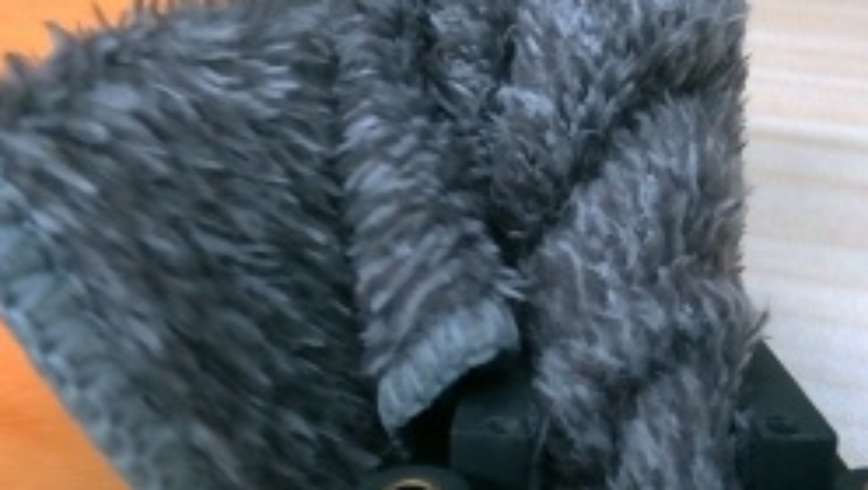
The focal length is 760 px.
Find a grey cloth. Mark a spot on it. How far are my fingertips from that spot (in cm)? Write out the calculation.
Where the fingertips would meet: at (604, 369), depth ~ 11.2 cm
Grey cloth: at (505, 204), depth ~ 8.6 cm
Ahead = object depth - fingertip depth = 8.6 - 11.2 = -2.6 cm
Right of the fingertips ~ -1.3 cm
Down from the fingertips ~ -2.0 cm
Straight-line distance = sqrt(ahead**2 + right**2 + down**2) = sqrt((-2.6)**2 + (-1.3)**2 + (-2.0)**2) = 3.5 cm
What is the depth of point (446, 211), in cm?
8.5
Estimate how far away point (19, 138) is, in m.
0.078
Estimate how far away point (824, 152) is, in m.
0.186
